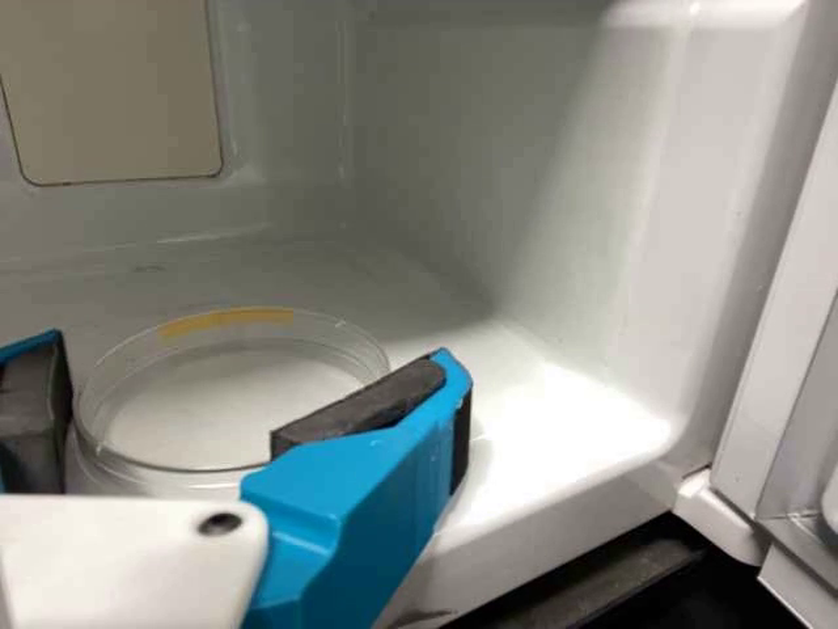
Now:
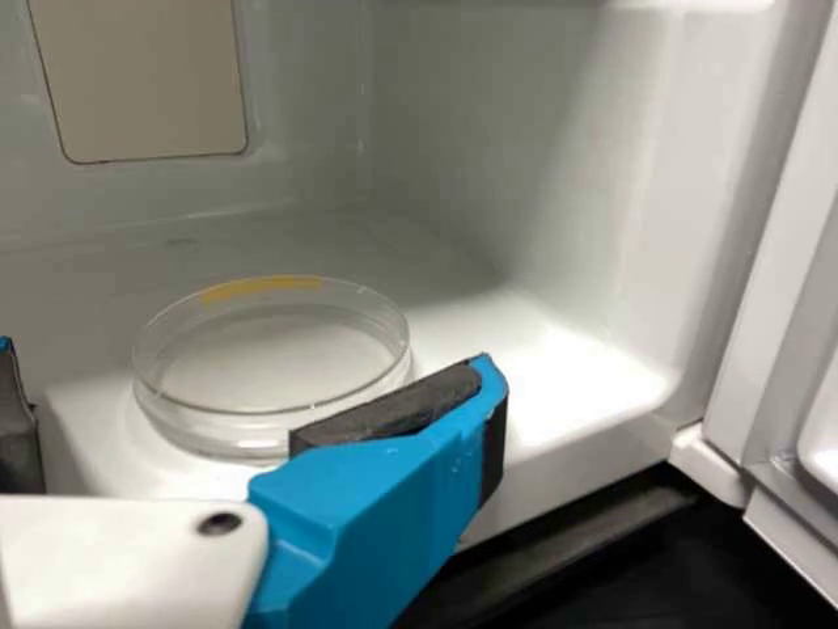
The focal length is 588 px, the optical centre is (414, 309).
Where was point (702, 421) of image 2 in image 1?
[710, 468]
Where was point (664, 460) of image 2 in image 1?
[668, 511]
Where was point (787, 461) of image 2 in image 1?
[808, 518]
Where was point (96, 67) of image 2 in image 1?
[60, 84]
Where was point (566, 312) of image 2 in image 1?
[559, 348]
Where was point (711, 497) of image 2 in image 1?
[722, 553]
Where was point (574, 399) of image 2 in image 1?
[571, 445]
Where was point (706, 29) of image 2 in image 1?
[714, 46]
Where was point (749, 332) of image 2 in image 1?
[763, 373]
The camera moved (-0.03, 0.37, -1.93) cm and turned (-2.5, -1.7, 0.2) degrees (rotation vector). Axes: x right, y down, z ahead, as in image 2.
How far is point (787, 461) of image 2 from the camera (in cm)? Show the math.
Match in image 1: (808, 518)
Lens distortion: small
With the camera's turn undone = (808, 518) rotated by (2.5, 1.7, -0.2) degrees = (828, 492)
Parallax in x = 828 - 787 = 41 px
Pixels from centre = 828 - 414 = 414 px
Depth = (focal length * move right - pixels from centre * move ahead) / parallax = (588 * (-0.03) - 414 * (-1.93)) / 41 = (-17.64 - (-799.02)) / 41 = 781.38 / 41 = 19.1 cm
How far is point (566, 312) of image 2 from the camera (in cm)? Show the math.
Match in image 1: (559, 348)
Lens distortion: small
With the camera's turn undone = (559, 348) rotated by (2.5, 1.7, -0.2) degrees = (577, 322)
Parallax in x = 577 - 566 = 11 px
Pixels from centre = 577 - 414 = 163 px
Depth = (focal length * move right - pixels from centre * move ahead) / parallax = (588 * (-0.03) - 163 * (-1.93)) / 11 = (-17.64 - (-314.59)) / 11 = 296.95 / 11 = 27.0 cm
